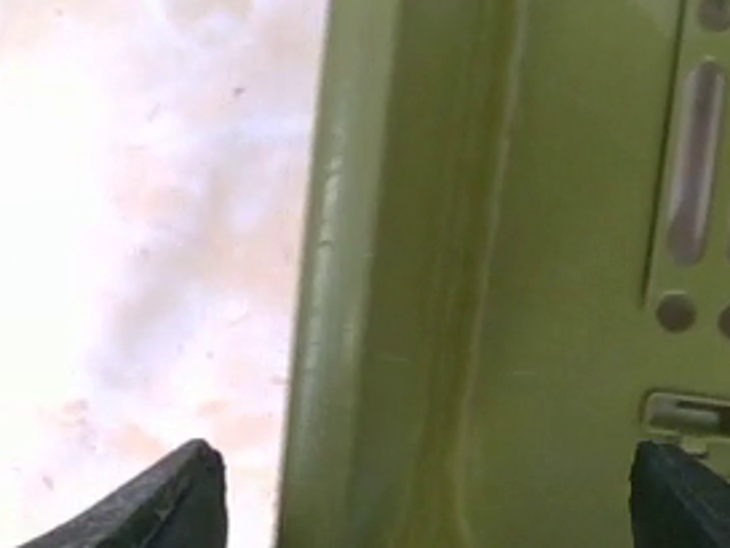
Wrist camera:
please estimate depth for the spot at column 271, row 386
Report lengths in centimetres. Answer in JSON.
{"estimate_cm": 29.3}
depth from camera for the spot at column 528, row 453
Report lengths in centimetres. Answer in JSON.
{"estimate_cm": 26.7}
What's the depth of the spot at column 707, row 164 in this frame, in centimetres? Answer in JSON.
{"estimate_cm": 26.0}
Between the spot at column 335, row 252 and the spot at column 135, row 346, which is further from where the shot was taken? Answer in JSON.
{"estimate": "spot at column 135, row 346"}
